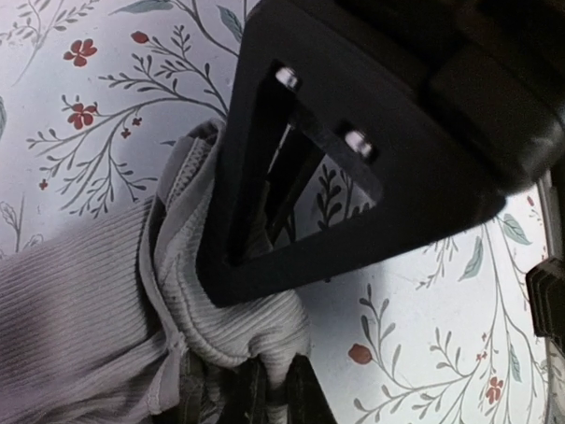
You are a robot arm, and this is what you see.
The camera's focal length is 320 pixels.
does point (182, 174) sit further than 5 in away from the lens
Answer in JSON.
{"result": false}

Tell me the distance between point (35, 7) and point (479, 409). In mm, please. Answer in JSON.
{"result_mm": 324}

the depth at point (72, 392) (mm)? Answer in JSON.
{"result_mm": 65}

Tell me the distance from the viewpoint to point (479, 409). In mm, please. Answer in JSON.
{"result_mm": 126}

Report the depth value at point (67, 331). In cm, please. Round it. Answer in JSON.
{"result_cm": 7}

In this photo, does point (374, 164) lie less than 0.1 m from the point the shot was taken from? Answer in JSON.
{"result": true}

